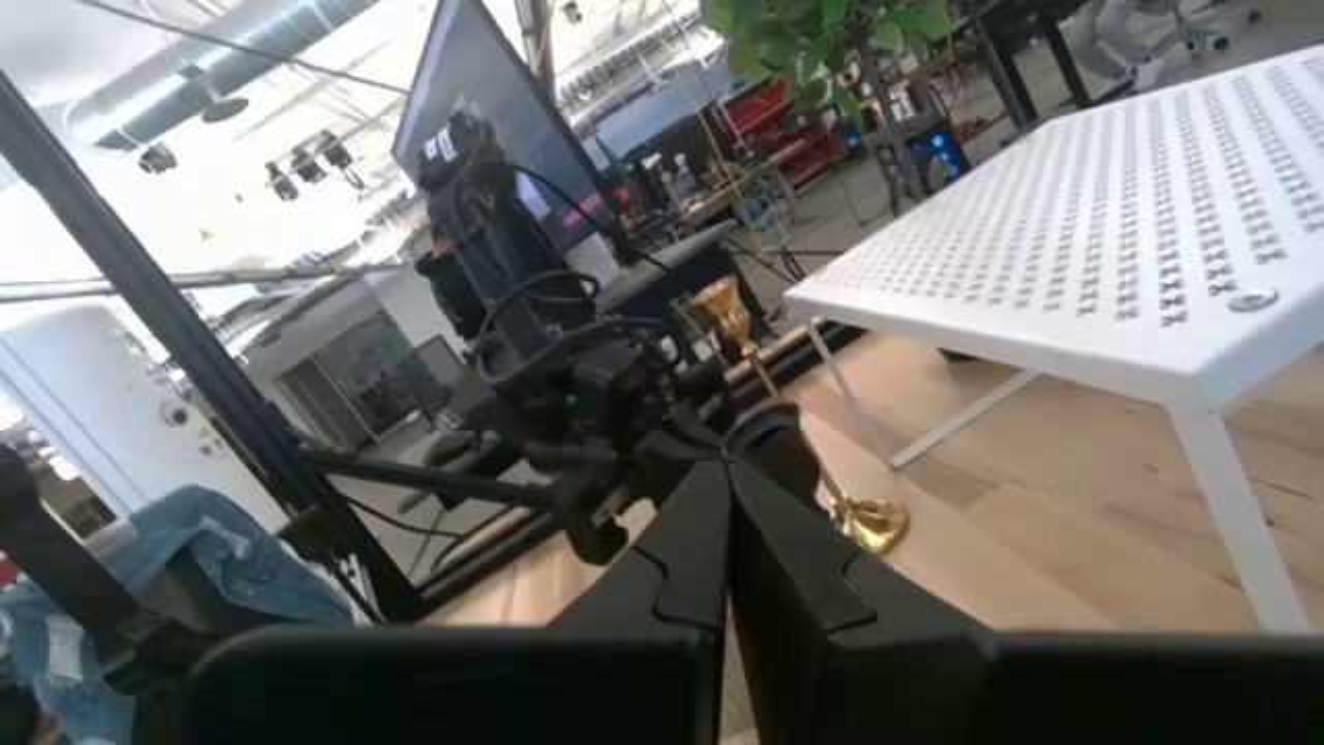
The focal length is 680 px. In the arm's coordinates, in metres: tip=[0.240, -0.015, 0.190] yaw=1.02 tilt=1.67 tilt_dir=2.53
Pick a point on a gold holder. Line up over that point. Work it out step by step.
Gold holder: pixel (871, 520)
Spot straight below the gripper: below the picture
Gap right in the picture ≈ 0.026 m
Gap up in the picture ≈ 0.315 m
Picture right, in the arm's axes = (cos(yaw), sin(yaw)) = (cos(1.02), sin(1.02)) = (0.523, 0.852)
Picture up, in the arm's axes = (-sin(yaw), cos(yaw)) = (-0.852, 0.523)
Move = gap right · picture right + gap up · picture up = 0.026 · (0.523, 0.852) + 0.315 · (-0.852, 0.523) = (-0.255, 0.187) m
Goal = tip + move = (0.240, -0.015) + (-0.255, 0.187) = (-0.015, 0.172) m
Distance to move = √((-0.255)² + 0.187²) = 0.316 m
Already lined up (within 0.02 m)? 0.316 ≥ 0.02, so no
